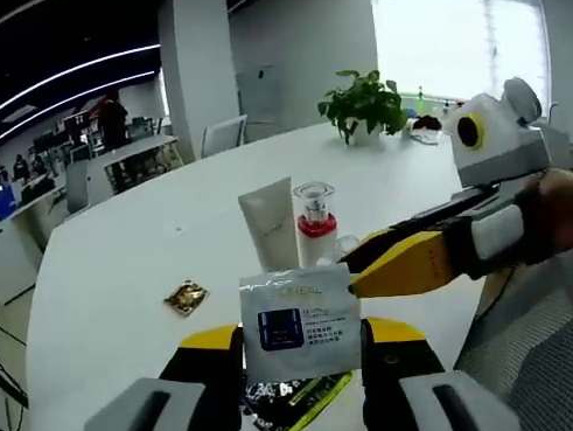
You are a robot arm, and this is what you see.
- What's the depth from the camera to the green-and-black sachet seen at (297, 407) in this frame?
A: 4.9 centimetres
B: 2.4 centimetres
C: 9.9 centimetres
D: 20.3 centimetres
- D
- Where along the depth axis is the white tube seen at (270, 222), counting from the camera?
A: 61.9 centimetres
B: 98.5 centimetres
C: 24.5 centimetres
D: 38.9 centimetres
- C
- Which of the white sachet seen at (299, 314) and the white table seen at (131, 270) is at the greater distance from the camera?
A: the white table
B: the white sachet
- A
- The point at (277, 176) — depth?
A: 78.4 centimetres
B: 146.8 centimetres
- A
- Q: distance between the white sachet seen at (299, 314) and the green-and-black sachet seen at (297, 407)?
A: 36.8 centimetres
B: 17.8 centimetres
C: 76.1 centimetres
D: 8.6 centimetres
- B
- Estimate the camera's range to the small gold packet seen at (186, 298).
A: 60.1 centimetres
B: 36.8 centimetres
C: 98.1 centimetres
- B
